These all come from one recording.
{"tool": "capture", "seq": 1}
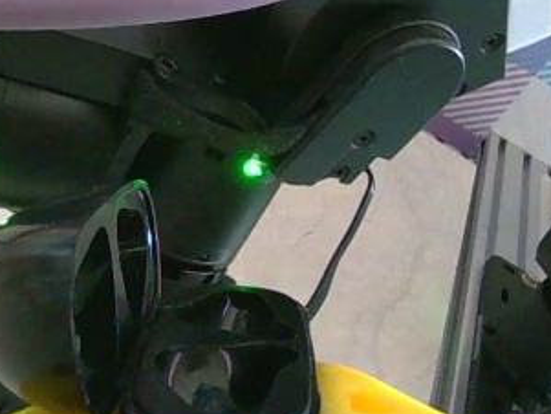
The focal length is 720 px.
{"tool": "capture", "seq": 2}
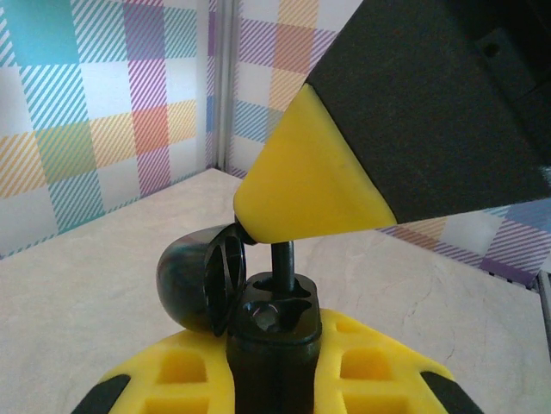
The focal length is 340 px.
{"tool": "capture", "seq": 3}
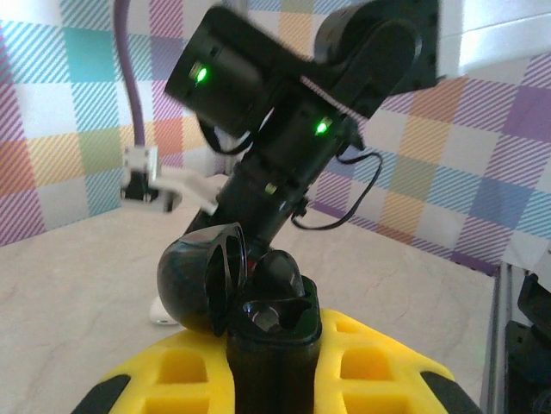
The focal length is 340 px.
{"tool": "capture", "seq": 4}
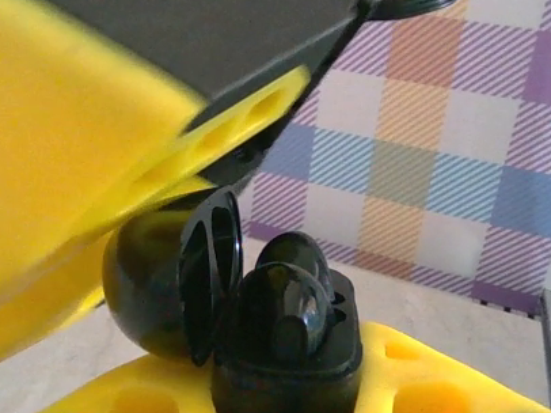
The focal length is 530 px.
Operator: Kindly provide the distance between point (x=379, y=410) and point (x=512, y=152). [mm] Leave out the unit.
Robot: 695
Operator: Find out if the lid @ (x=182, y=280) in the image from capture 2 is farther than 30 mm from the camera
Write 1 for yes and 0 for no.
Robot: 1
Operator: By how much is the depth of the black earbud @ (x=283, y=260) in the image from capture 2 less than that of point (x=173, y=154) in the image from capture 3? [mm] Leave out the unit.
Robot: 757
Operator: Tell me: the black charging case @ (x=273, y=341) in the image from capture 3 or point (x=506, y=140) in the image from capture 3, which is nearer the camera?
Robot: black charging case @ (x=273, y=341) in the image from capture 3
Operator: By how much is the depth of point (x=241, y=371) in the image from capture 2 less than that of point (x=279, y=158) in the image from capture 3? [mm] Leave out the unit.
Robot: 168
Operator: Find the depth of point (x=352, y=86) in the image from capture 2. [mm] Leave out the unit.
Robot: 66
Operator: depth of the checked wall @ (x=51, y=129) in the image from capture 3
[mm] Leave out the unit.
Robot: 588
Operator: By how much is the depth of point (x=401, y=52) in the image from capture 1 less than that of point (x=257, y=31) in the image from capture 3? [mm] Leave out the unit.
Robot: 36
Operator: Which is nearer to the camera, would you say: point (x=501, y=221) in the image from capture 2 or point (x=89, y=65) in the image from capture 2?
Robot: point (x=89, y=65) in the image from capture 2
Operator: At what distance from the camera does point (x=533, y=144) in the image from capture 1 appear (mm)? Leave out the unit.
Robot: 779
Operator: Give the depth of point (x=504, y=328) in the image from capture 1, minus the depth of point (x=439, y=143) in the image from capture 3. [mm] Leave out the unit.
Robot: -171
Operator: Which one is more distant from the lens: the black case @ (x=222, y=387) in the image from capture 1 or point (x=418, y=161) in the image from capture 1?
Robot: point (x=418, y=161) in the image from capture 1
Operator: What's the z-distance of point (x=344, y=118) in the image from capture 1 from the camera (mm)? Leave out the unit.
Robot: 181
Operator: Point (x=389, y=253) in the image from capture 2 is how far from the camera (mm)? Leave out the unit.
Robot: 614
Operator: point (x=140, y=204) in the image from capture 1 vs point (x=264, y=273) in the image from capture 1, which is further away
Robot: point (x=264, y=273) in the image from capture 1
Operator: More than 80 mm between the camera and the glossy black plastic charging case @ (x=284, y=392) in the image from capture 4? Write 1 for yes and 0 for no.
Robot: 0
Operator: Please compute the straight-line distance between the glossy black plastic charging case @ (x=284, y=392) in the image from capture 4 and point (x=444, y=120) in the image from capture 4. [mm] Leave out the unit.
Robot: 690
